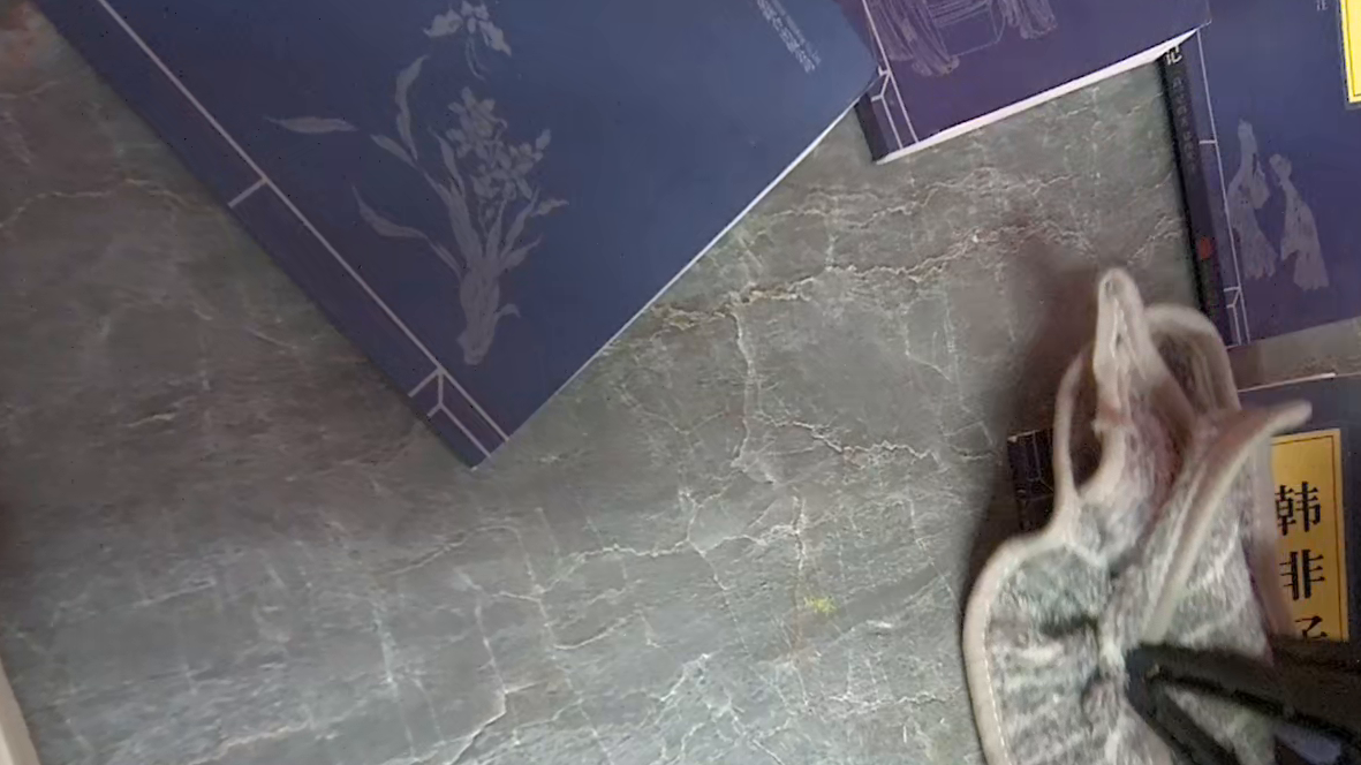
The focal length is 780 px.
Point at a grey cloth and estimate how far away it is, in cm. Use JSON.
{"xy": [1148, 562], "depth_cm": 21.7}
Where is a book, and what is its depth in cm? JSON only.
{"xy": [479, 35], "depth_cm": 17.5}
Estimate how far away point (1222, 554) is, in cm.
21.1
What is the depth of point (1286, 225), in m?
0.295
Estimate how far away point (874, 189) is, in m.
0.234
